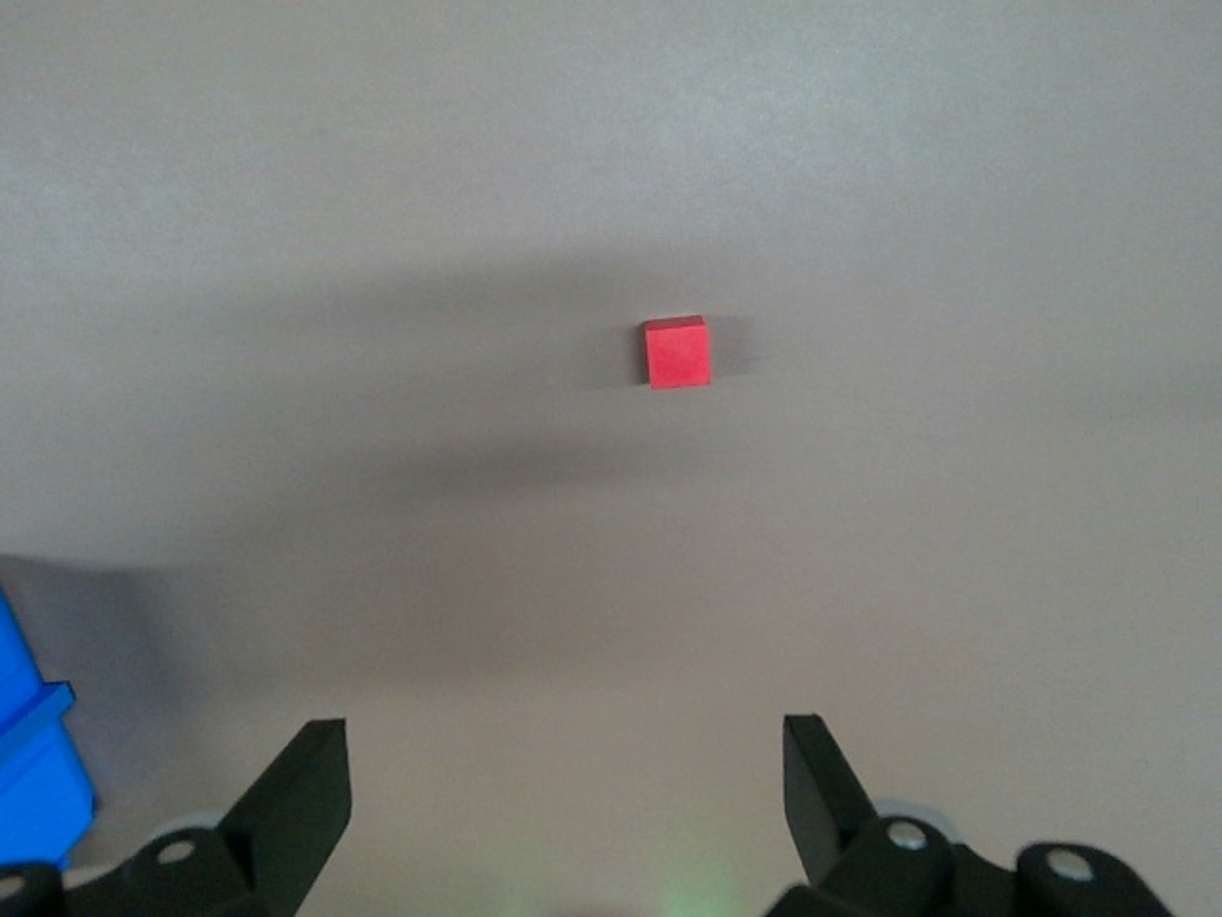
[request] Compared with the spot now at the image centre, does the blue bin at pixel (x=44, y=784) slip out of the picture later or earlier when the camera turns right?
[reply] Earlier
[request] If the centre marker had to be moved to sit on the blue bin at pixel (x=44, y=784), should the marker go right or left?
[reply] Left
